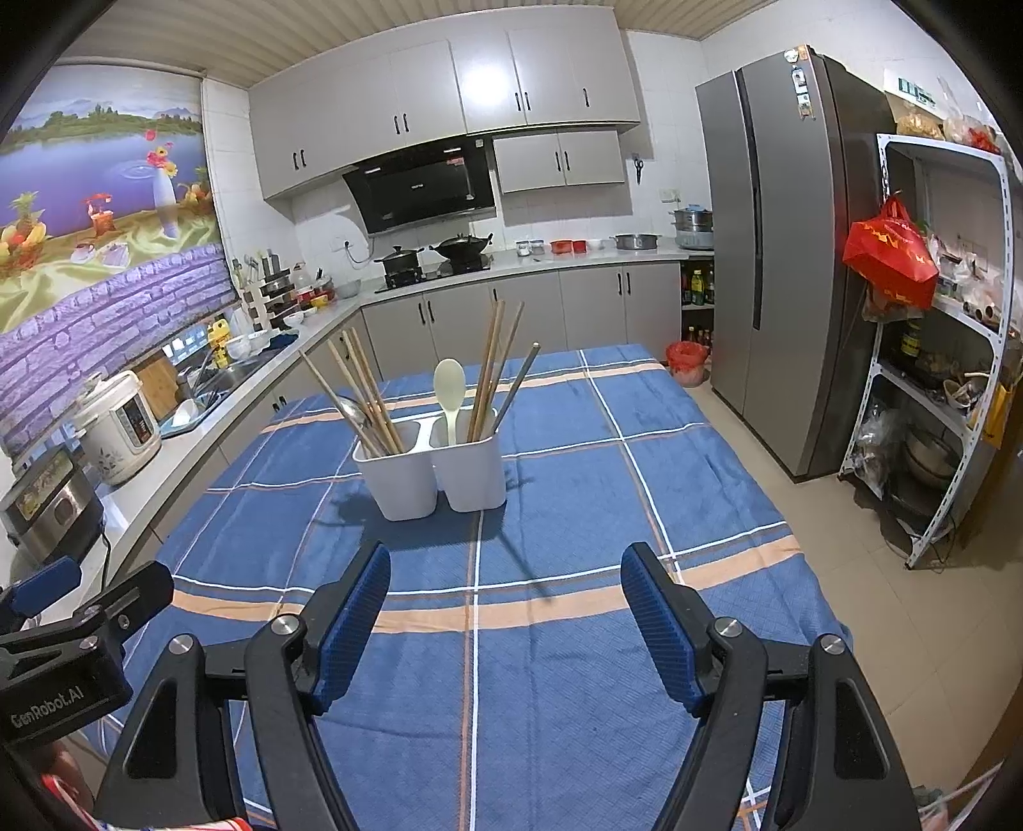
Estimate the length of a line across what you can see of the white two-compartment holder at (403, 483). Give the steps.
Real size: about 14.5 cm
Edge pixels: (363, 475), (500, 454)
Size in the image = sqrt((500 - 363)^2 + (475 - 454)^2) = 139 px
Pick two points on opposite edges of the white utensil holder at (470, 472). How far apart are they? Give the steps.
Real size: about 11.2 cm
Edge pixels: (459, 410), (473, 511)
Size in the image = sqrt((473 - 459)^2 + (511 - 410)^2) = 102 px
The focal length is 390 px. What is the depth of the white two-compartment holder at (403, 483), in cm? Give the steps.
Distance from the camera = focal length * real size / size in the image = 390 * 14.5 / 139 = 40.7 cm
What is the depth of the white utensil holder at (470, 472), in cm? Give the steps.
Distance from the camera = focal length * real size / size in the image = 390 * 11.2 / 102 = 42.8 cm
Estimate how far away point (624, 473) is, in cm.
44.2
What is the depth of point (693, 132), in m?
1.959
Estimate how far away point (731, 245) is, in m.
1.478
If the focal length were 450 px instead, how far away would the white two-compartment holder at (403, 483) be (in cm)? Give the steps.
Distance from the camera = focal length * real size / size in the image = 450 * 14.5 / 139 = 46.9 cm
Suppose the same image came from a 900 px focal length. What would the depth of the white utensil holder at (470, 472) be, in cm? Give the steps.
Distance from the camera = focal length * real size / size in the image = 900 * 11.2 / 102 = 98.8 cm
